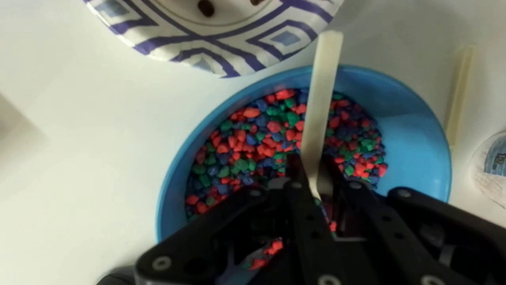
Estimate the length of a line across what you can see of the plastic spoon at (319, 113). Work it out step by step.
Physical span ~ 1.2 cm
Opposite edges: (306, 112), (328, 115)
Apparent span = sqrt((328 - 306)**2 + (115 - 112)**2) = 22 px
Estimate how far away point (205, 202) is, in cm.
17.6
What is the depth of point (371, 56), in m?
0.21
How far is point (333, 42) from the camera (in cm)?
13.4
